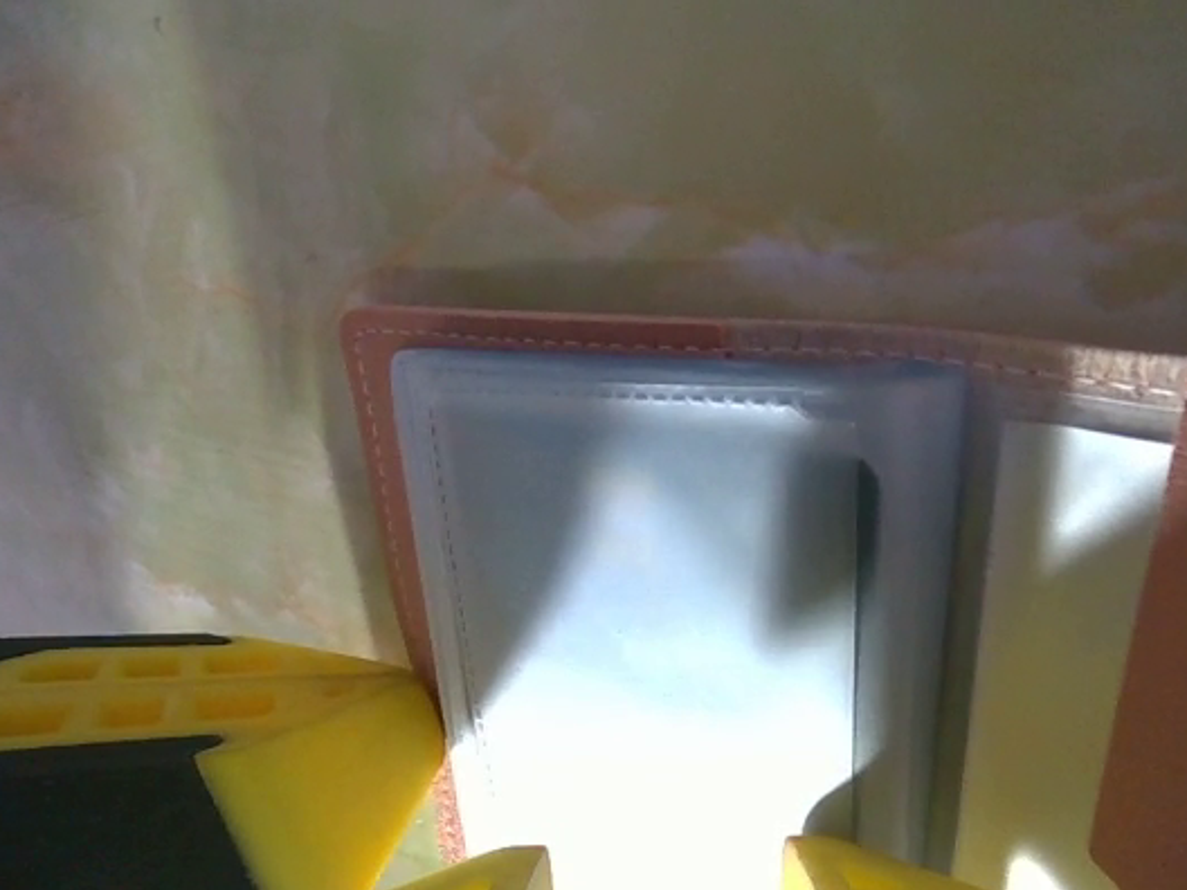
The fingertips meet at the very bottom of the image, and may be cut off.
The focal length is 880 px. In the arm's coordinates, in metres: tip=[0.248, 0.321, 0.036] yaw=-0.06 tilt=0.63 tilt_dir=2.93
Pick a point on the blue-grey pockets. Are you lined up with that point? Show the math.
Blue-grey pockets: pixel (646, 607)
Spot straight below the gripper: (720, 830)
Offset right in the picture: about -0.007 m
Offset up in the picture: about 0.029 m
Picture right, in the arm's axes = (cos(yaw), sin(yaw)) = (cos(-0.06), sin(-0.06)) = (0.998, -0.060)
Picture up, in the arm's axes = (-sin(yaw), cos(yaw)) = (0.060, 0.998)
Move = offset right * picture right + offset up * picture up = -0.007 * (0.998, -0.060) + 0.029 * (0.060, 0.998) = (-0.005, 0.029) m
Goal = tip + move = (0.248, 0.321) + (-0.005, 0.029) = (0.243, 0.350) m
Length of the move = sqrt((-0.005)^2 + 0.029^2) = 0.029 m
Lined up (within 0.02 m)? 0.029 >= 0.02, so no
